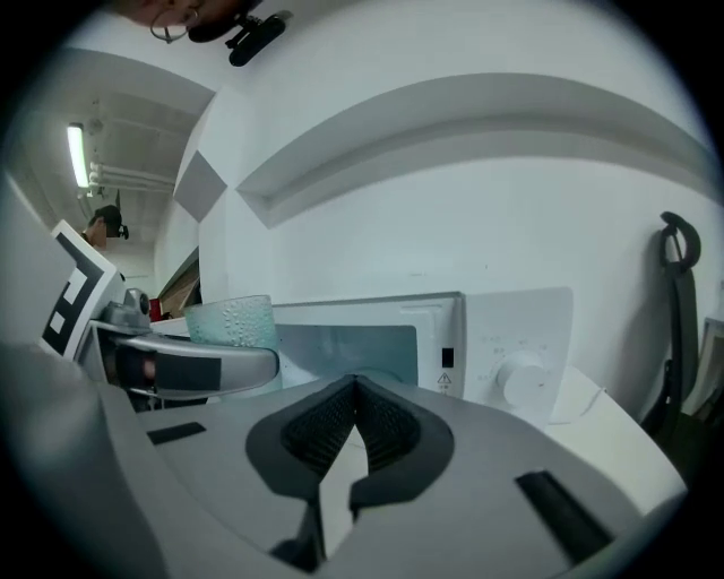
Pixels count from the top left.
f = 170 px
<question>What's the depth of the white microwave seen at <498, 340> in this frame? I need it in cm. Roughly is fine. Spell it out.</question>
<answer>Eleven centimetres.</answer>
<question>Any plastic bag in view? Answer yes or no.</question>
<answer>No.</answer>
